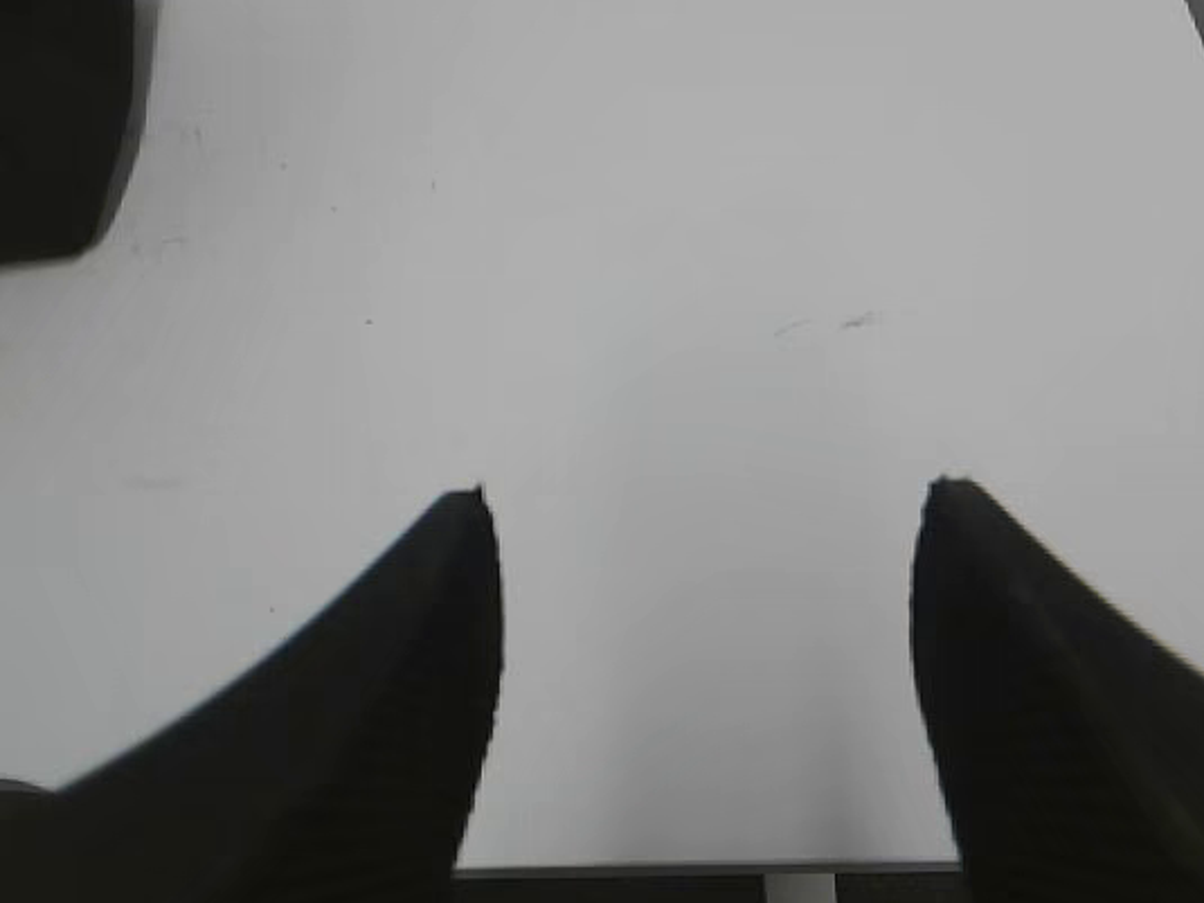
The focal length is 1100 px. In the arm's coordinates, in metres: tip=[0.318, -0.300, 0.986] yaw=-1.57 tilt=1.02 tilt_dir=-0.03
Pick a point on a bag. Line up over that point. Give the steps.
Bag: pixel (57, 50)
Spot straight below the gripper: (657, 888)
Offset right in the image ≈ -0.205 m
Offset up in the image ≈ 0.244 m
Image right, in the arm's axes = (cos(yaw), sin(yaw)) = (cos(-1.57), sin(-1.57)) = (0.001, -1.000)
Image up, in the arm's axes = (-sin(yaw), cos(yaw)) = (1.000, 0.001)
Move = offset right × image right + offset up × image up = -0.205 × (0.001, -1.000) + 0.244 × (1.000, 0.001) = (0.244, 0.205) m
Goal = tip + move = (0.318, -0.300) + (0.244, 0.205) = (0.562, -0.095) m
Distance to move = √(0.244² + 0.205²) = 0.319 m
Lined up to begin with (within 0.02 m)? 0.319 ≥ 0.02, so no
